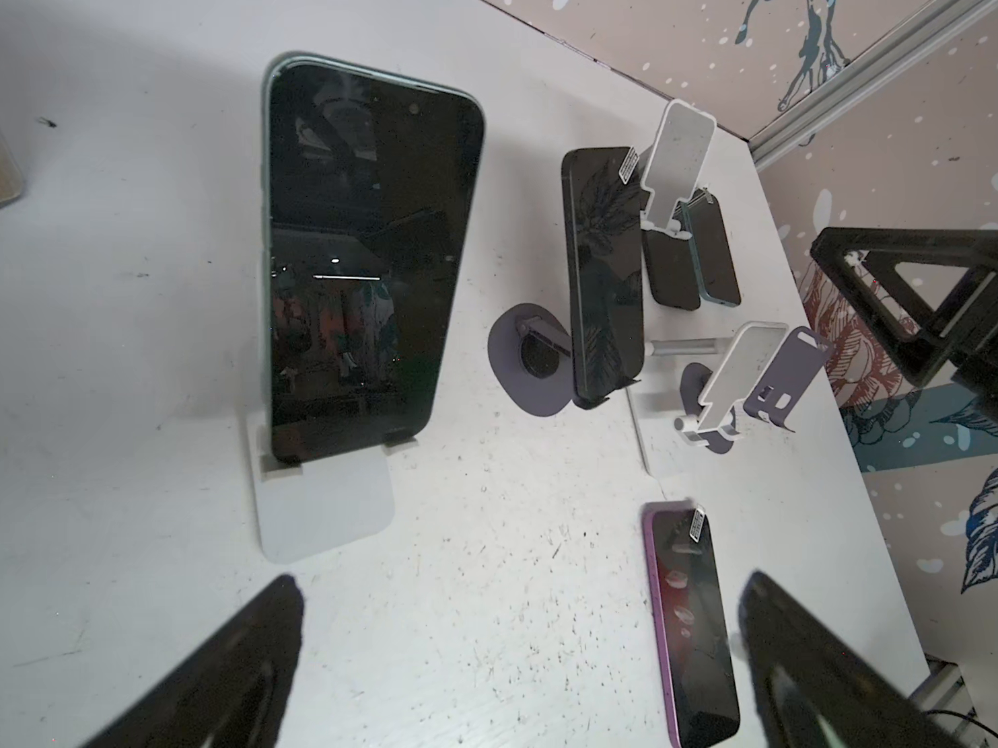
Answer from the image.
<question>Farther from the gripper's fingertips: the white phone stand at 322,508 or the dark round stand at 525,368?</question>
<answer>the dark round stand</answer>
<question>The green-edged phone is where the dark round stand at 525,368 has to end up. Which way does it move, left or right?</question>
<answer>left</answer>
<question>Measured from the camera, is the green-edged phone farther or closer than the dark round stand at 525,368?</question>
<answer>closer</answer>
